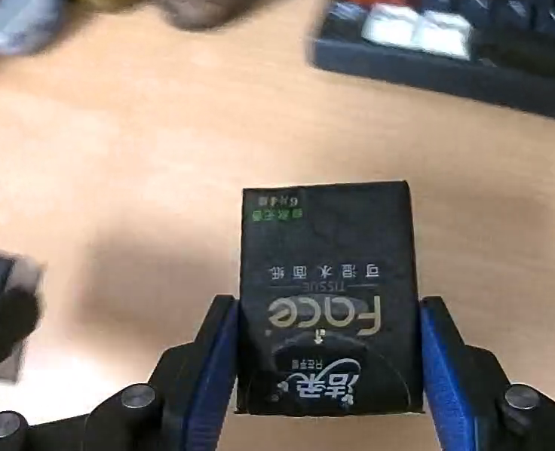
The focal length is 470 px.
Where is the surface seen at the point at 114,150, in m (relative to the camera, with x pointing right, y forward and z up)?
(-0.087, 0.234, 0.038)

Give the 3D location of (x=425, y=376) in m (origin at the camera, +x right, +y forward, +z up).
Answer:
(0.033, 0.100, -0.035)

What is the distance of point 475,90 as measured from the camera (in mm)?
183

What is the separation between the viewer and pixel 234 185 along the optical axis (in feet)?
0.678

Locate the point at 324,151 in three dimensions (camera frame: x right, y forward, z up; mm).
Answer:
(20, 201, 32)

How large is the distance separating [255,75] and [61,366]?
6.76 inches

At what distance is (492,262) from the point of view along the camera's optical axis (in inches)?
6.51

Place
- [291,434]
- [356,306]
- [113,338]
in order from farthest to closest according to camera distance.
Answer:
[113,338], [291,434], [356,306]

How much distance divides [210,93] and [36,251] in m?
0.125

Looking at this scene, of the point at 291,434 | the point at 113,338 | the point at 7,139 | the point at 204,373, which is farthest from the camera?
the point at 7,139

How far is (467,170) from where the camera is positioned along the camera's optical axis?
0.180 metres

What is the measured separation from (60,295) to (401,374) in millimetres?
174

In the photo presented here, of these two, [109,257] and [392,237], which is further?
[109,257]

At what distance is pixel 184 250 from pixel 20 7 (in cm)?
22.6

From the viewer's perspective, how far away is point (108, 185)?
0.226m

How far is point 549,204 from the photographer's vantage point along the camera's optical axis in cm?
16.6

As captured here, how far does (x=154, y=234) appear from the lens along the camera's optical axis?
0.209m

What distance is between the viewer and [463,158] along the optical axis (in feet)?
0.600

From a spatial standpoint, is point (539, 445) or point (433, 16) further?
point (433, 16)

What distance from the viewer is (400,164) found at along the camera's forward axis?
19.0 centimetres

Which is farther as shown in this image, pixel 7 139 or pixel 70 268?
pixel 7 139

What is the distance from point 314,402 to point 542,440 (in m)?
0.056

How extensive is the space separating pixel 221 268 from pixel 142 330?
0.045 meters
